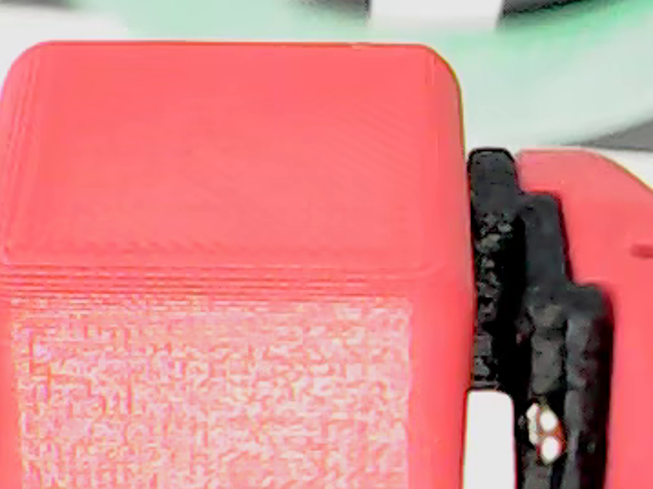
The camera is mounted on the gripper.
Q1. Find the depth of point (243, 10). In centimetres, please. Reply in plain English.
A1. It's about 9.8 cm away.

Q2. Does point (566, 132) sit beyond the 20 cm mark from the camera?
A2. nope

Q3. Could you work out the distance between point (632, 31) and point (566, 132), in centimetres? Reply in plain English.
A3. My estimate is 1.0 cm.

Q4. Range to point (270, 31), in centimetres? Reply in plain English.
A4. Maybe 9.9 cm.

